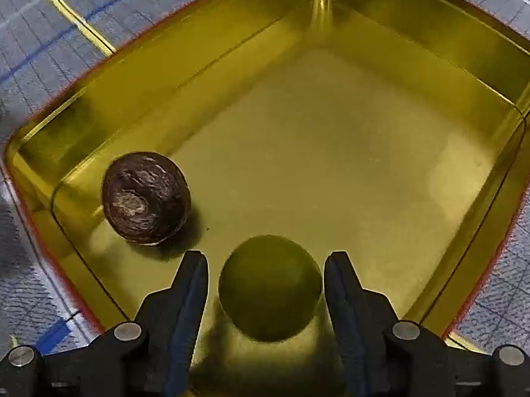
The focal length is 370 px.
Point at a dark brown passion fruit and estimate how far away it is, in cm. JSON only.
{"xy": [146, 197], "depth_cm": 14.1}
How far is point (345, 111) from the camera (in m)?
0.193
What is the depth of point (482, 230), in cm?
14.2
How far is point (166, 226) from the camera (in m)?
0.144
